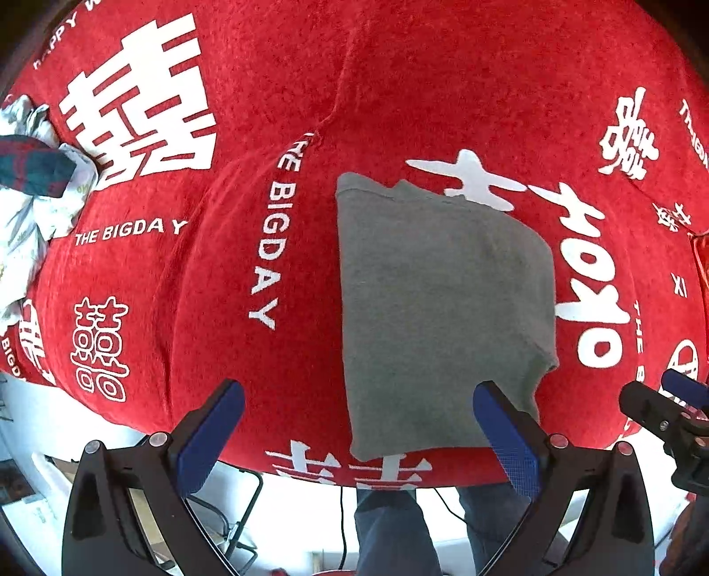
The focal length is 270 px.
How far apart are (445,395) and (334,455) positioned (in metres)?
0.151

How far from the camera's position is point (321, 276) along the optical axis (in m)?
0.308

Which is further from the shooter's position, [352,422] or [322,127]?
[322,127]

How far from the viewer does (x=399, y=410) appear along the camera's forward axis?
238mm

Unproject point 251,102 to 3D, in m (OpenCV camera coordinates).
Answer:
(-0.160, -0.302, 0.316)

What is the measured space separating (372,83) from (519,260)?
28.7 cm

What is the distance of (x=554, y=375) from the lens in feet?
0.917

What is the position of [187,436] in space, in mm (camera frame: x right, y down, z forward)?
(-56, 45, 70)

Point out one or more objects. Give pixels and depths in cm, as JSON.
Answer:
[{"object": "folded grey garment", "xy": [443, 310], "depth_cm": 24.8}, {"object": "red tablecloth", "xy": [222, 288], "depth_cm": 31.7}]

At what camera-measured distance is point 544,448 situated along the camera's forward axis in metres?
0.060

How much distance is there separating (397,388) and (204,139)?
1.636 feet

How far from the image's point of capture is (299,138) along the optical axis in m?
0.364

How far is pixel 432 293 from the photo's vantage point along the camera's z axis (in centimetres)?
25.2

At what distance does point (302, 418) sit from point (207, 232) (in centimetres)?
28.4

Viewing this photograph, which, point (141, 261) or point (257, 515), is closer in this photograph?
point (141, 261)

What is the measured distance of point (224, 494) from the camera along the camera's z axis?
867 millimetres

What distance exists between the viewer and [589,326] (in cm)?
28.9

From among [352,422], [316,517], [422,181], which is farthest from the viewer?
[316,517]
